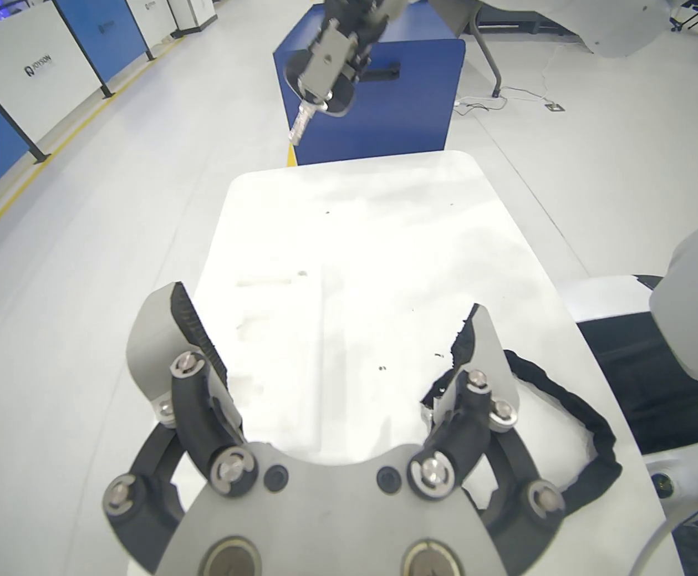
Input: Work out how far the spot at pixel <579, 472> is from the camera's viewpoint. Answer in centimetres.
Output: About 28 cm
Input: I need the actual distance from the spot at pixel <486, 431> to the spot at pixel <579, 472>, not the on-screen one. Answer in centimetres.
Output: About 34 cm
Input: Report the point-to-point distance between the spot at pixel <178, 103> and the spot at pixel <150, 494>. Answer in centimetres.
Output: About 351 cm
Input: Depth estimate for the spot at pixel <126, 36>, please. Answer in centimetres.
Output: About 312 cm
Input: Which is the more faraway one, the spot at pixel <150, 494> or the spot at pixel <237, 100>?
Output: The spot at pixel <237, 100>
Input: Report the depth difference of the spot at pixel <178, 103> with respect to the spot at pixel <486, 431>. Answer in centimetres.
Output: About 242 cm
Input: Work out how far the spot at pixel <578, 183> is from the camera's viewpoint. Answer in centimetres.
Output: About 152 cm
